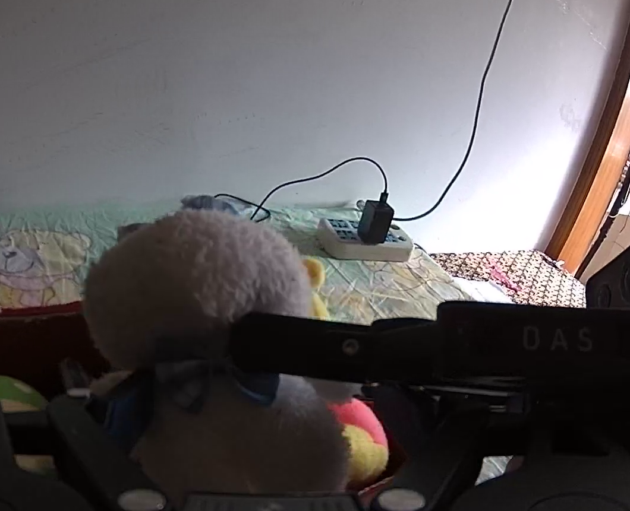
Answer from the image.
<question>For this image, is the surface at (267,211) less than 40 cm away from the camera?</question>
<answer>No.</answer>
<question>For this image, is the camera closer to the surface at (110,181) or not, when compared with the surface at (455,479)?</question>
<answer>No.</answer>
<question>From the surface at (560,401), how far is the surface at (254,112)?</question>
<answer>70.3 cm.</answer>
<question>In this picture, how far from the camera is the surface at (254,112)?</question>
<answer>71.7 cm.</answer>
